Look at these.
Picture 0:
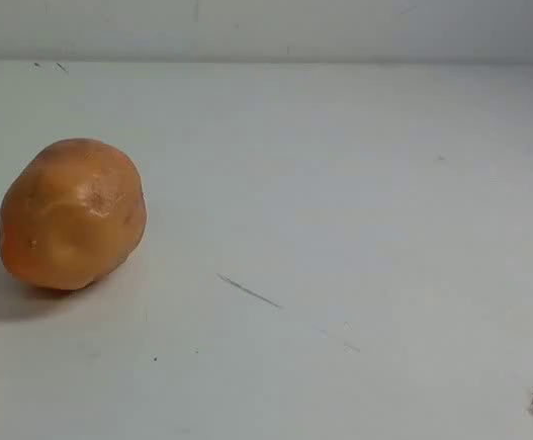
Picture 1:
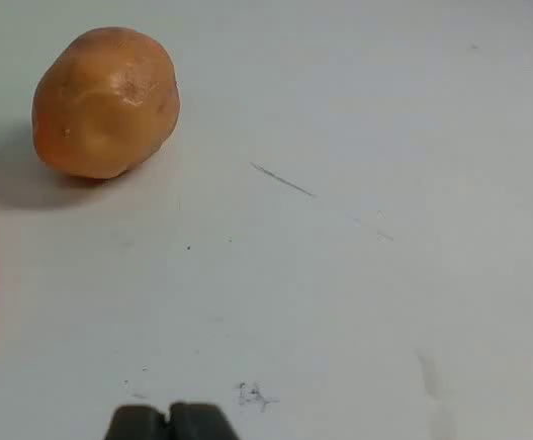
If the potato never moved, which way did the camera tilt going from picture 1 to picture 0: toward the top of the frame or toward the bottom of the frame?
toward the top of the frame

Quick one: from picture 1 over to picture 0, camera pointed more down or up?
up

